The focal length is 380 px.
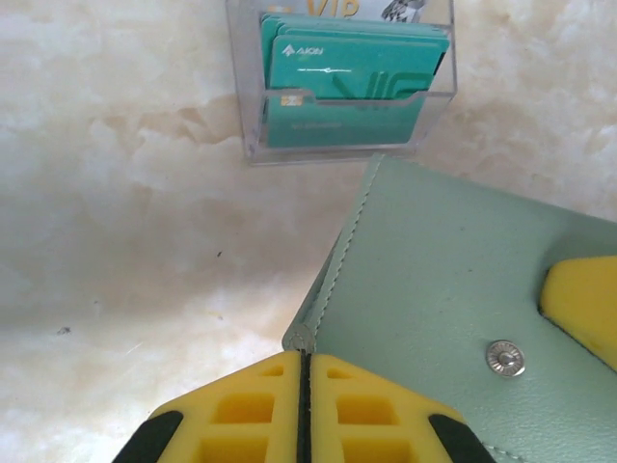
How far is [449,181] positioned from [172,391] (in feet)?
0.51

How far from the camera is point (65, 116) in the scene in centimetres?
18.2

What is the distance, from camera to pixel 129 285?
0.18 m

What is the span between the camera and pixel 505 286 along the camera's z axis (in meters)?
0.10

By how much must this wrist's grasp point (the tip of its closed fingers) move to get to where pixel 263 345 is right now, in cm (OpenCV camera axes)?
(-2.1, 2.3, 10.2)

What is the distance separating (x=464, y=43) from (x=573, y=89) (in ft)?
0.32

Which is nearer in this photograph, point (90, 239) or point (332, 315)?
point (332, 315)

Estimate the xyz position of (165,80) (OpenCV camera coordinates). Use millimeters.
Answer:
(-71, -81, 197)

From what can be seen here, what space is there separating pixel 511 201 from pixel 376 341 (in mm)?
57

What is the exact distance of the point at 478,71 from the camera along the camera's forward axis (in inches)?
10.10

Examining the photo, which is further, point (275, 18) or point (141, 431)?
point (275, 18)

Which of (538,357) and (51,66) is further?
(51,66)

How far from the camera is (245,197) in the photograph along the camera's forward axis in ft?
0.66

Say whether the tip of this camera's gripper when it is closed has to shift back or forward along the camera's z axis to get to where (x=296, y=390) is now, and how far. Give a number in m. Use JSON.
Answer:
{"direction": "back", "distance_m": 0.022}

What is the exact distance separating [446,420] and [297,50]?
0.511 ft

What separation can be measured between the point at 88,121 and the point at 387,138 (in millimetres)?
156

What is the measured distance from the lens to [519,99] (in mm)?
264

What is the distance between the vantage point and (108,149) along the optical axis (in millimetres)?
185

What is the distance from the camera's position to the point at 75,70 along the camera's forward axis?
0.607 ft

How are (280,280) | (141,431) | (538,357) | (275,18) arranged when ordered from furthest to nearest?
(280,280)
(275,18)
(538,357)
(141,431)

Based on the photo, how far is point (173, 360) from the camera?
18.3 cm

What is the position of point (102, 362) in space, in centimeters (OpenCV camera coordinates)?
(-9.2, 5.9, 17.4)

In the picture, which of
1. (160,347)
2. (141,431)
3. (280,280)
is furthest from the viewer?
(280,280)

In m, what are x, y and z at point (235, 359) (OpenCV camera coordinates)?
(-0.033, 0.063, 0.191)

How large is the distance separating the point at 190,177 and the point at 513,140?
21.5 centimetres

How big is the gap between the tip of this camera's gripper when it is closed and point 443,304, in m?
0.04

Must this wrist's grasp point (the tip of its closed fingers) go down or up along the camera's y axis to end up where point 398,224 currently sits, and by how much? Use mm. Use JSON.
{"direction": "up", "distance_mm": 37}
